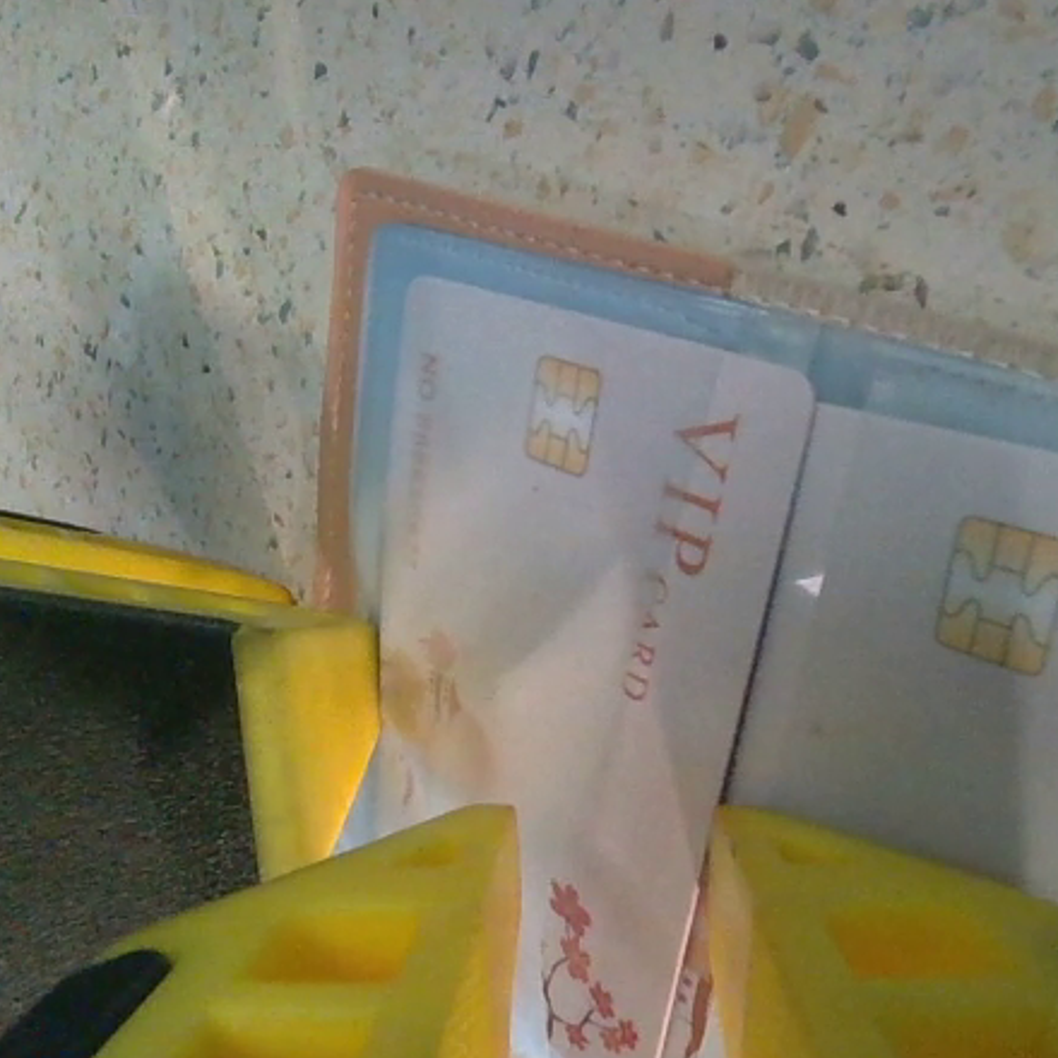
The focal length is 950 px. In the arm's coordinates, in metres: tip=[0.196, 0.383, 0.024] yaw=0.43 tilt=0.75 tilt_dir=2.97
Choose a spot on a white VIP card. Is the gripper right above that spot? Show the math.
White VIP card: at (590, 482)
Spot straight below the gripper: (700, 804)
Gap right in the picture ≈ -0.016 m
Gap up in the picture ≈ 0.036 m
Picture right, in the arm's axes = (cos(yaw), sin(yaw)) = (cos(0.43), sin(0.43)) = (0.909, 0.417)
Picture up, in the arm's axes = (-sin(yaw), cos(yaw)) = (-0.417, 0.909)
Move = gap right × picture right + gap up × picture up = -0.016 × (0.909, 0.417) + 0.036 × (-0.417, 0.909) = (-0.030, 0.026) m
New position = tip + move = (0.196, 0.383) + (-0.030, 0.026) = (0.166, 0.409) m
Distance to move = √((-0.030)² + 0.026²) = 0.040 m
Lined up (within 0.02 m)? 0.040 ≥ 0.02, so no
